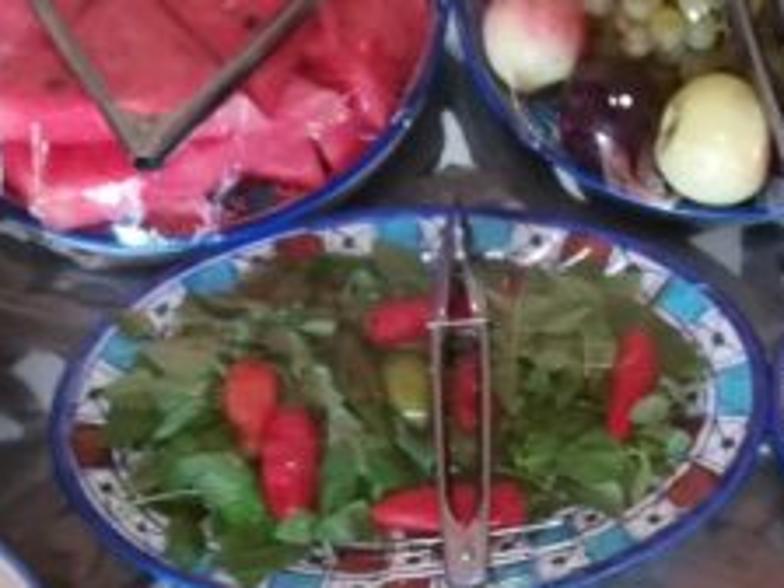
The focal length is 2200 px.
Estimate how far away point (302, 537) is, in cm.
89.7
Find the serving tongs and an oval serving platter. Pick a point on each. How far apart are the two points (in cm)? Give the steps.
Serving tongs: pixel (446, 362), depth ~ 93.6 cm
Oval serving platter: pixel (421, 558), depth ~ 90.6 cm
Offset across the image ~ 8.3 cm
Depth offset = 93.6 - 90.6 = 3.0 cm
Distance = sqrt(offset across the image**2 + depth offset**2) = sqrt(8.3**2 + 3.0**2) = 8.8 cm
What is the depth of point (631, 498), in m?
0.907
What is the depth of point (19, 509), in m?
0.950
